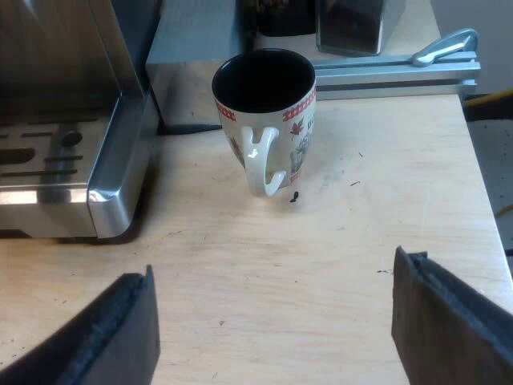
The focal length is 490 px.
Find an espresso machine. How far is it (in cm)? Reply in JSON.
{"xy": [81, 118], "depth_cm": 45.0}
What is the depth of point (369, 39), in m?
0.549
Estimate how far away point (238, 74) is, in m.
0.413
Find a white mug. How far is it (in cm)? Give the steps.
Pixel: (264, 87)
Edges: (255, 51), (291, 182)
Span in pixels = sqrt((291 - 255)^2 + (182 - 51)^2) = 136 px
True span ≈ 11.7 cm
Depth = focal length * true span / span in pixels = 490 * 11.7 / 136 = 42.2 cm
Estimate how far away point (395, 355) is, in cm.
33.8
